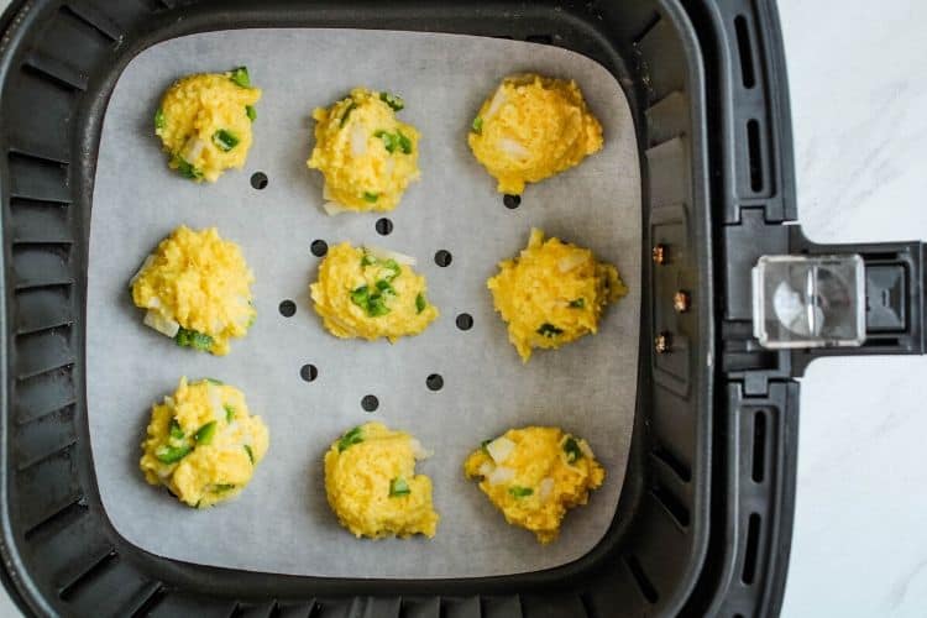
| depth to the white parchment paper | 48.1cm. |
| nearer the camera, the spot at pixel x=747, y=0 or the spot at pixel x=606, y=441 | The spot at pixel x=747, y=0. |
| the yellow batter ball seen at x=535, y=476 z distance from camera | 46.5cm. |
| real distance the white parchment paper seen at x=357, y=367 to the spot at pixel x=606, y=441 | 8.8cm. |
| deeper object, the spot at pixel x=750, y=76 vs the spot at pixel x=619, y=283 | The spot at pixel x=619, y=283. |
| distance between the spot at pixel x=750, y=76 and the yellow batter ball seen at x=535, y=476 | 14.8cm. |
